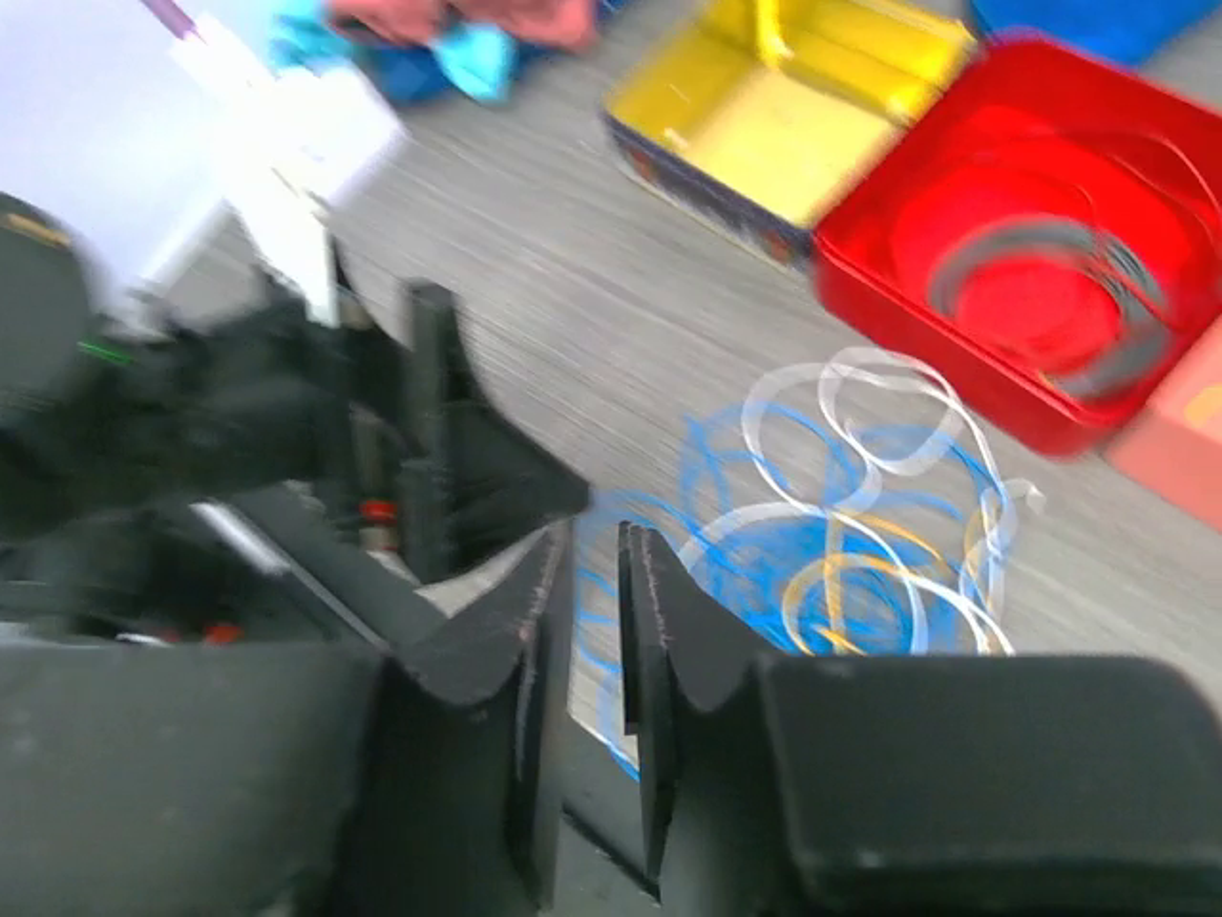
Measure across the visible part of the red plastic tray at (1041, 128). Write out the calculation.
Real size: about 19.2 cm
Edges: (945, 374), (1146, 83)
Apparent size = sqrt((1146 - 945)^2 + (374 - 83)^2) = 354 px
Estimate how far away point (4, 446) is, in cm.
18.8
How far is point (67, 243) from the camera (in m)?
0.161
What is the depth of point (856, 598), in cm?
39.1
